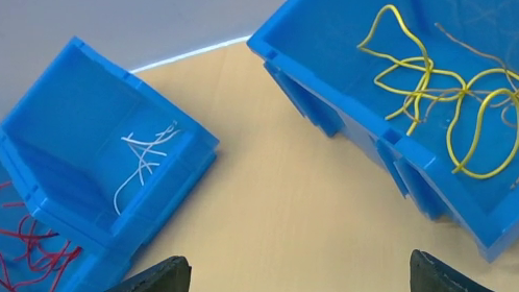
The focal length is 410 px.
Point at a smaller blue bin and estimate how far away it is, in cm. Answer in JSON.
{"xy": [100, 154], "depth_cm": 56.4}
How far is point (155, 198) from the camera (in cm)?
41.2
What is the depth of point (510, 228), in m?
0.238
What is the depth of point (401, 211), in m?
0.338
